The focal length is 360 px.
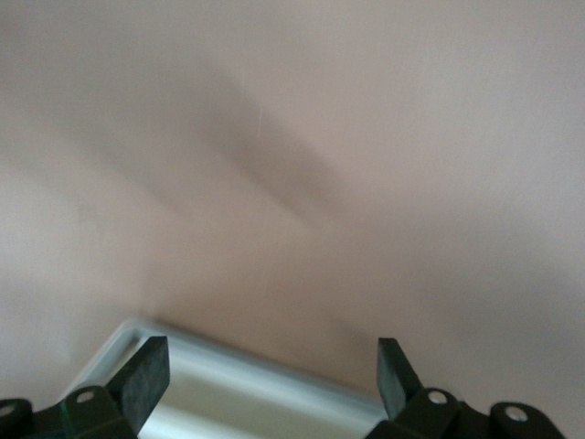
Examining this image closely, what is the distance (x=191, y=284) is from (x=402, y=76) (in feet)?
0.762

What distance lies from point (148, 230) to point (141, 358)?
0.184 metres

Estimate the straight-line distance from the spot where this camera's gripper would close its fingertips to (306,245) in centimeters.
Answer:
12.2

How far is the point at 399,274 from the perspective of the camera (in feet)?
0.898

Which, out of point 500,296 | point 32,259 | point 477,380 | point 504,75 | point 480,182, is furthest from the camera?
point 32,259

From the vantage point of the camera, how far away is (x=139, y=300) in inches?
12.84

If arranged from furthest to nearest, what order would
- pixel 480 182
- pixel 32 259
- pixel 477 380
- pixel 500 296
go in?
1. pixel 32 259
2. pixel 477 380
3. pixel 500 296
4. pixel 480 182

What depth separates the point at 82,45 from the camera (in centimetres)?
24.1

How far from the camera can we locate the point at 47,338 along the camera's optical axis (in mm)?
369

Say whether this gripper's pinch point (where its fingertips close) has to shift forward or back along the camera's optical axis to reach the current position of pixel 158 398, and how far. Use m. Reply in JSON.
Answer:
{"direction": "back", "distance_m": 0.024}

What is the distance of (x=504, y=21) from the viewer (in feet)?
0.650

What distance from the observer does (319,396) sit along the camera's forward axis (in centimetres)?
31.0

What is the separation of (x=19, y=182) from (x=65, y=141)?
0.211 ft

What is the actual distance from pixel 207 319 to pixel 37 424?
0.226 meters

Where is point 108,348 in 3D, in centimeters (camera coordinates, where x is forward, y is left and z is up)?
(28.3, 15.1, -10.1)

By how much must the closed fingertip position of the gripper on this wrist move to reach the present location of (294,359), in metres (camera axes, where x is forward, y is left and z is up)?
(0.161, -0.010, -0.063)

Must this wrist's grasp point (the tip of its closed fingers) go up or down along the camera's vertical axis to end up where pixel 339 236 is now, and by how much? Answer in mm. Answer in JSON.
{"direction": "up", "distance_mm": 52}

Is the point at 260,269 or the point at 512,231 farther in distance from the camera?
the point at 260,269

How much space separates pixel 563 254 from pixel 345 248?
152 millimetres

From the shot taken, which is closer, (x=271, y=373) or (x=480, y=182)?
(x=480, y=182)

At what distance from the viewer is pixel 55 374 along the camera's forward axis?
0.391 metres

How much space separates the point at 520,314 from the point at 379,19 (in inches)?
9.28

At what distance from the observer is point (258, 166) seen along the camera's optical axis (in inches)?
10.09

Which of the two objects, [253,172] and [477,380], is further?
[477,380]

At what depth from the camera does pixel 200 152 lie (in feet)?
0.849

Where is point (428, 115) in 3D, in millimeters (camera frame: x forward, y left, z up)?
(225, -85, 69)

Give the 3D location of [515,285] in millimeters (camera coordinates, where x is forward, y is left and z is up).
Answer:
(262, -165, -46)
